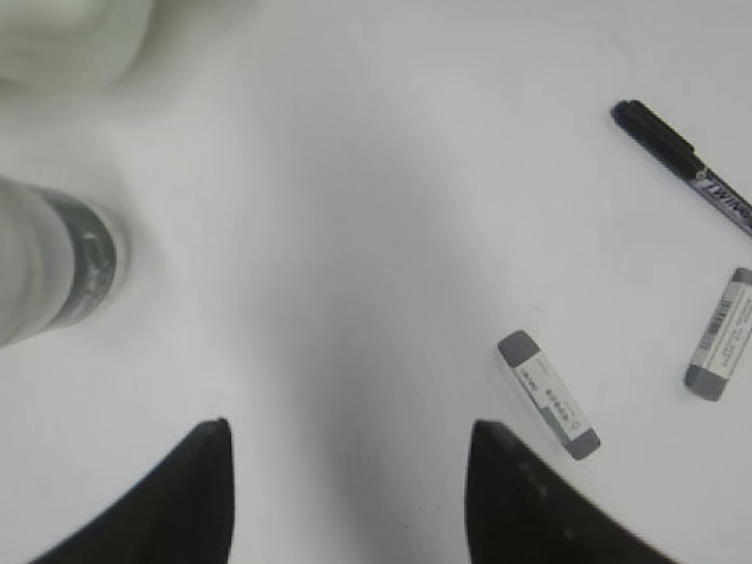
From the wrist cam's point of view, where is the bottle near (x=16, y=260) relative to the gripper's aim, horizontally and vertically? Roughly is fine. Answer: 9 cm left, then 2 cm up
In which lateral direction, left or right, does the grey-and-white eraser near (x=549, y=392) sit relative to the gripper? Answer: right
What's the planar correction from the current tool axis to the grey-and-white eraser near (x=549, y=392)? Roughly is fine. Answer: 10 cm right, then 8 cm down
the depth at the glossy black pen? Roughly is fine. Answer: 30 cm
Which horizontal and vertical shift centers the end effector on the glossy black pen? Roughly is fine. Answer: 14 cm right, then 4 cm up
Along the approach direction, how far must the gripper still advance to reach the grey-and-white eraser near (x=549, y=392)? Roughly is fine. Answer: 18 cm
